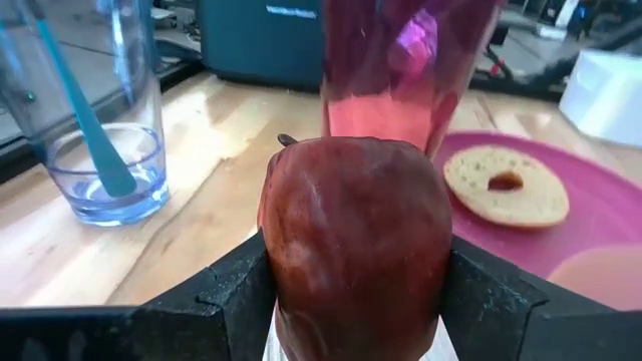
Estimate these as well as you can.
What depth does the camera see the bagel @ 505,185 at? Roughly is fine.
Answer:
~27 cm
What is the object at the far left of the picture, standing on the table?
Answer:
It is a clear, blue-tinted drinking glass.
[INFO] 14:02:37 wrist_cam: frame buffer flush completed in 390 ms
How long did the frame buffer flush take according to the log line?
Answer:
The frame buffer flush took 390 ms.
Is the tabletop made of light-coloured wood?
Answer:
Yes, it looks like light wood.
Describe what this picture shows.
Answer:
A black gripper holds a dark red, apple-like object above a wooden table, with a clear glass holding a teal utensil on the left and half a bagel on a pink plate on the right.
What's nearer the camera in this picture, the point @ 85,109 or pixel 338,229?
Answer:
pixel 338,229
